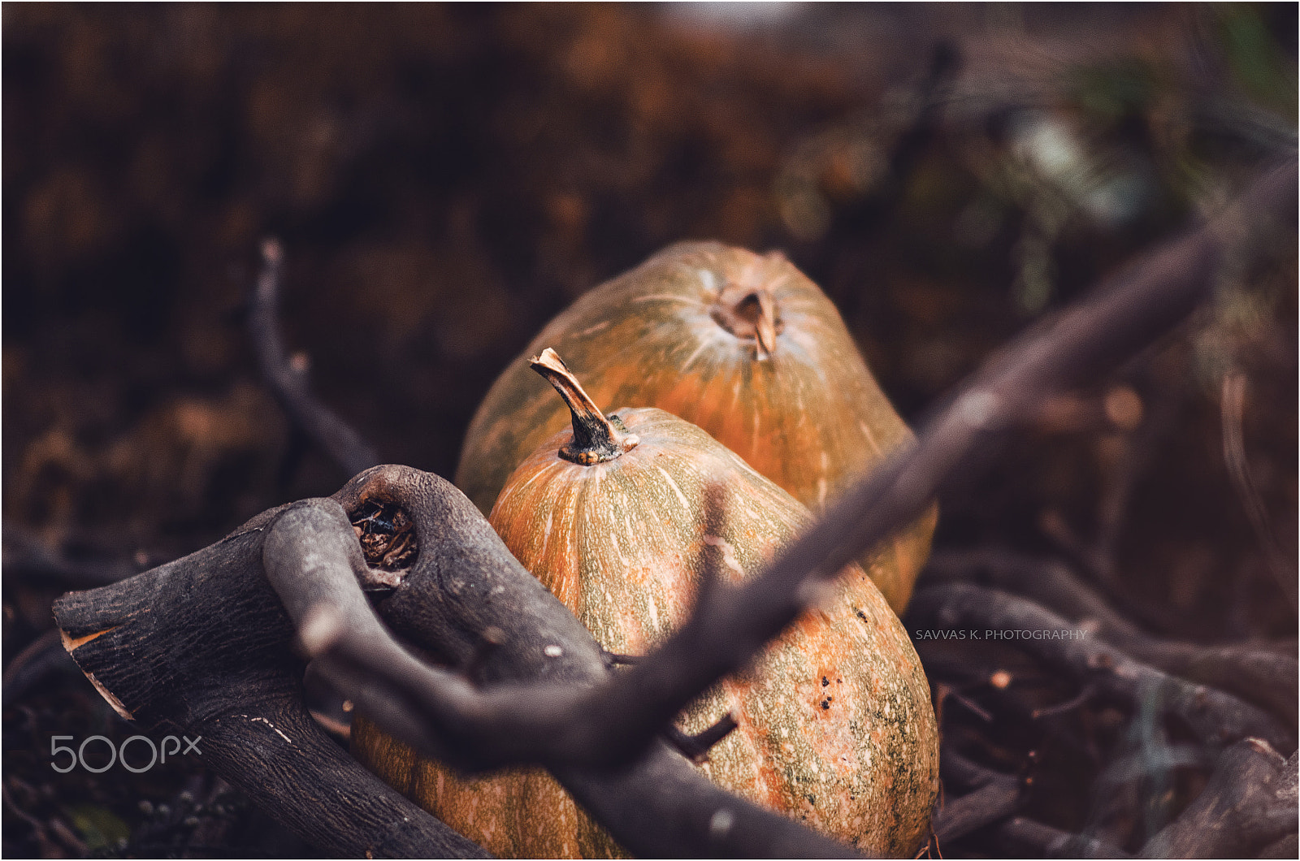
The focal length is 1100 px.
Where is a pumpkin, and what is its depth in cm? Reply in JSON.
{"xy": [714, 382], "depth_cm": 46.0}
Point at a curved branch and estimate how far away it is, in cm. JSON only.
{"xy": [296, 374], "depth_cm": 61.0}
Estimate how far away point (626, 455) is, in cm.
39.8
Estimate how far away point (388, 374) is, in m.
0.795
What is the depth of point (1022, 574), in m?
0.621
